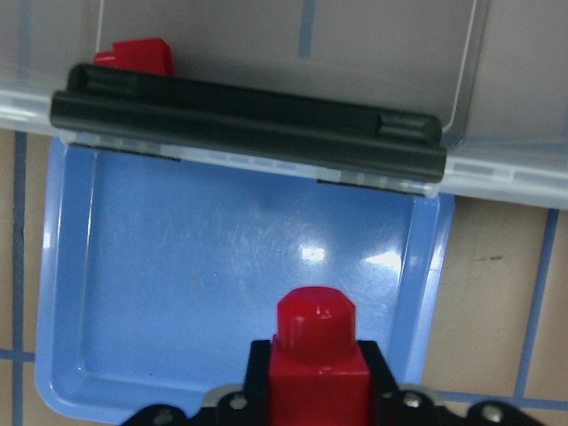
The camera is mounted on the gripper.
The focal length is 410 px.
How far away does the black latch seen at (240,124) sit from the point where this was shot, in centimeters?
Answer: Close to 18.6 centimeters.
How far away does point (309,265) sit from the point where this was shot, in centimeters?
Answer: Close to 37.0 centimeters.
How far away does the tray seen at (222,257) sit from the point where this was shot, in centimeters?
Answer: Close to 36.8 centimeters.
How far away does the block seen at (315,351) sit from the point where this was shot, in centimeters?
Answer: Close to 13.0 centimeters.
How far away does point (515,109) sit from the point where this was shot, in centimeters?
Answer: Close to 35.4 centimeters.
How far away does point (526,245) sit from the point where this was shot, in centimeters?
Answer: Close to 37.1 centimeters.
